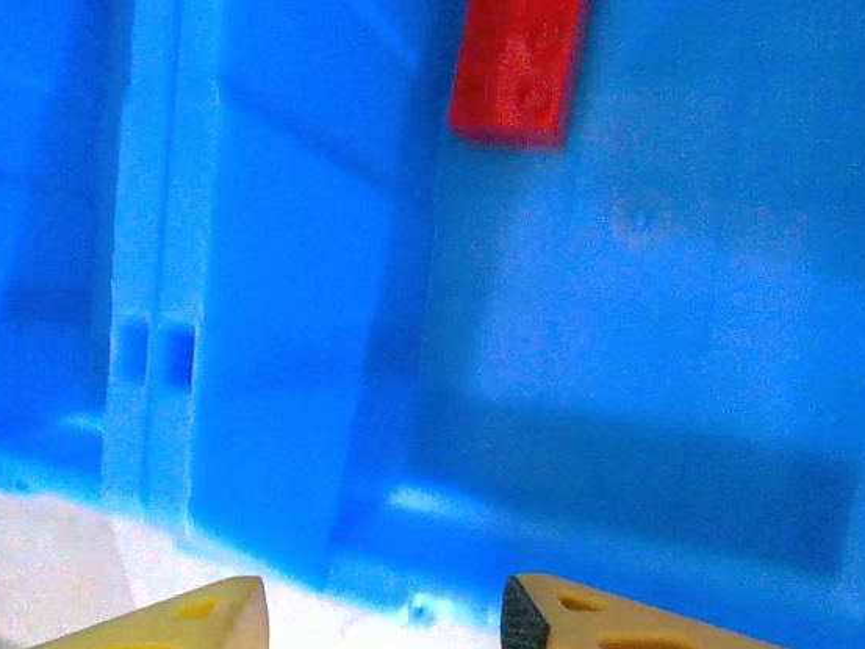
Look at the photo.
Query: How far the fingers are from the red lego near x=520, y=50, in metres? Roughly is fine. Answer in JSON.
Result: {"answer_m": 0.16}
